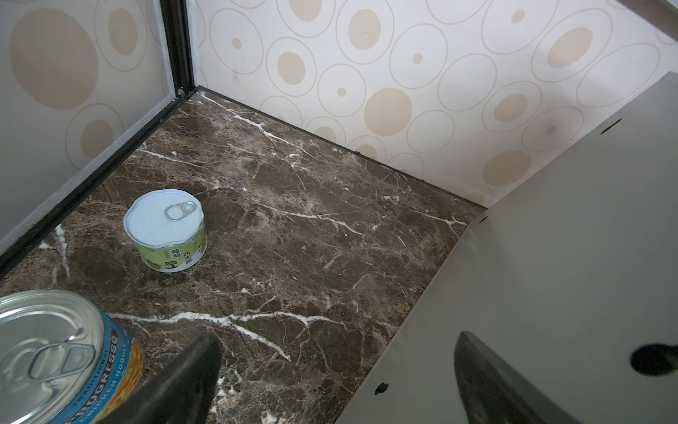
what sideways move puts the gripper in line with the pale-lidded can located at (163, 217)? left by 0.193 metres
how far do the fingers have to go forward to get to the pale-lidded can located at (163, 217) ~0.181 metres
